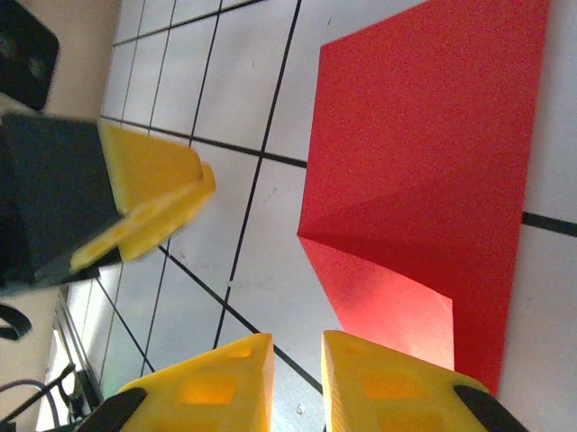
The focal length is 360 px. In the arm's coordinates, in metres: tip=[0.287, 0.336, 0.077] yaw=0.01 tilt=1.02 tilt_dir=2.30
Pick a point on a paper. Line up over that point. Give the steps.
Paper: at (424, 162)
Spot straight below the gripper: (416, 334)
Gap right in the image ≈ 0.012 m
Gap up in the image ≈ 0.066 m
Image right, in the arm's axes = (cos(yaw), sin(yaw)) = (cos(0.01), sin(0.01)) = (1.000, 0.010)
Image up, in the arm's axes = (-sin(yaw), cos(yaw)) = (-0.010, 1.000)
Move = gap right × image right + gap up × image up = 0.012 × (1.000, 0.010) + 0.066 × (-0.010, 1.000) = (0.011, 0.066) m
Goal = tip + move = (0.287, 0.336) + (0.011, 0.066) = (0.298, 0.402) m
Distance to move = √(0.011² + 0.066²) = 0.067 m
Lined up to begin with (within 0.02 m)? 0.067 ≥ 0.02, so no
